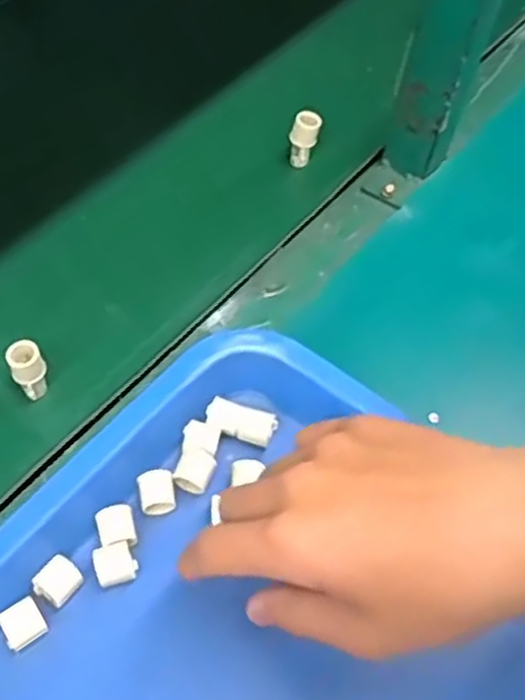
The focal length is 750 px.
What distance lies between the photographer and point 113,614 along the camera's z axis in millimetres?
384

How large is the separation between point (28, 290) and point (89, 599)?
222 mm

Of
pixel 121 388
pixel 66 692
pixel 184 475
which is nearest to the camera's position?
pixel 66 692

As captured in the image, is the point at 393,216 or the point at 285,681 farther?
the point at 393,216

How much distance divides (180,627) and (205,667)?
0.02m

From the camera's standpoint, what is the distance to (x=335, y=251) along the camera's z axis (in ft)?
1.76

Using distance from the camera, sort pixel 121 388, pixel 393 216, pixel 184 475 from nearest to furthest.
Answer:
pixel 184 475, pixel 121 388, pixel 393 216

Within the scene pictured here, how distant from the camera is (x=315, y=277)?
523mm

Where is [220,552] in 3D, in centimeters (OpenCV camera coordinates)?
(-1.8, 8.2, 30.6)

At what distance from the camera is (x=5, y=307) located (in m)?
0.49

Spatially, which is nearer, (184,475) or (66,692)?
(66,692)

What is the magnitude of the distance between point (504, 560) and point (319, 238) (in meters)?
0.32

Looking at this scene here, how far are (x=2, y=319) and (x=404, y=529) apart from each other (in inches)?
12.55

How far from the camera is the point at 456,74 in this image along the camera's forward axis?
50.5 centimetres

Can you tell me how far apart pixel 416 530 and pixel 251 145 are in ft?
1.30

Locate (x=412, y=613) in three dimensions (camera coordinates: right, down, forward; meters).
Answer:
(0.052, 0.093, 0.272)

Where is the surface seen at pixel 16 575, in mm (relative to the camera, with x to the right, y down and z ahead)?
(-125, 114, 369)

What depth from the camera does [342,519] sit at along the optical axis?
282 mm

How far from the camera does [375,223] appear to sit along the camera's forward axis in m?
0.55

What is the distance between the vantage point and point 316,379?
431 millimetres

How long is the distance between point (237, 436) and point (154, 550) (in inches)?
3.16

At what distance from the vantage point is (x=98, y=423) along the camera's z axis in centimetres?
43.8
